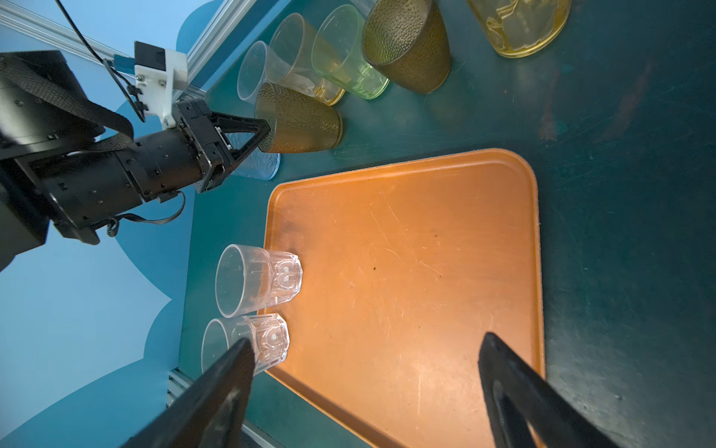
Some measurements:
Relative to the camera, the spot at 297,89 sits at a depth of 330 mm.
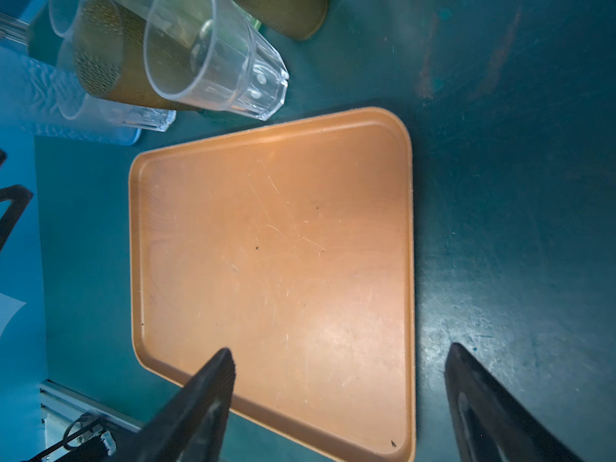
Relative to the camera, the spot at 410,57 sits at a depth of 184 mm.
